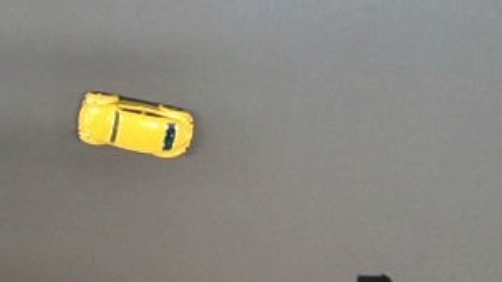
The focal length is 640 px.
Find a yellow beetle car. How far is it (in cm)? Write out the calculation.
Position in the image: (118, 121)
Opposite edges: (78, 114), (192, 136)
Size in the image = √((192 - 78)² + (136 - 114)²) = 116 px
Real size ≈ 10.6 cm
Depth = focal length · real size / size in the image = 640 · 10.6 / 116 = 58.5 cm
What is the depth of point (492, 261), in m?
0.617
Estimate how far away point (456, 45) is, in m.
0.594
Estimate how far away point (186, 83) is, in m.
0.604
